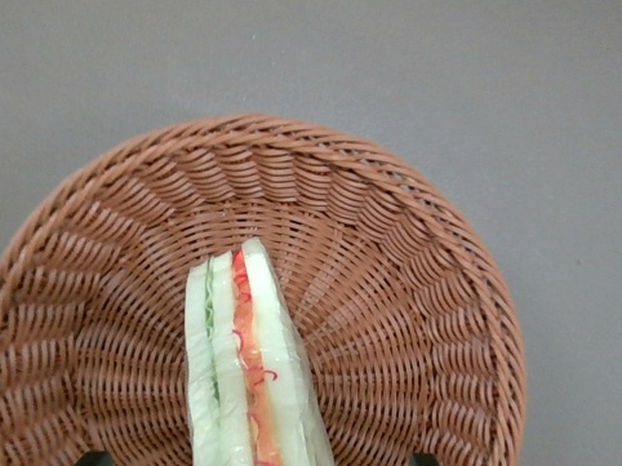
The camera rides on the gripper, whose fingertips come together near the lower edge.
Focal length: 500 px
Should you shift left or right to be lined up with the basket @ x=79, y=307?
Pretty sure it's left.
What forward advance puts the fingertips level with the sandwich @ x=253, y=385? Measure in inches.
2.0 inches more.
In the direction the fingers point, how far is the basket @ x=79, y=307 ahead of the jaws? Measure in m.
Around 0.140 metres forward.
